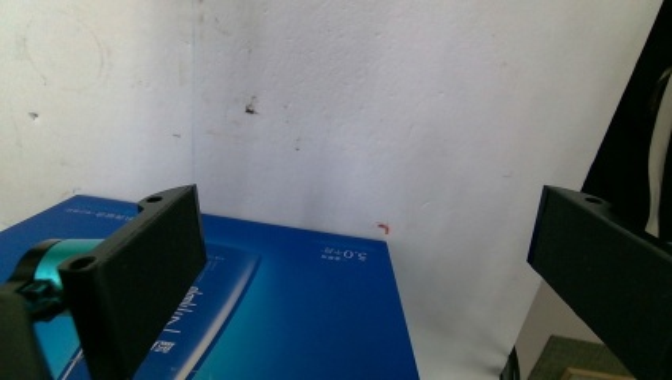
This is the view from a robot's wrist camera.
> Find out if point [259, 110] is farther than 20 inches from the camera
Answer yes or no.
no
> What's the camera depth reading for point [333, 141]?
10 inches
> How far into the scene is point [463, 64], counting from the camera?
9 inches
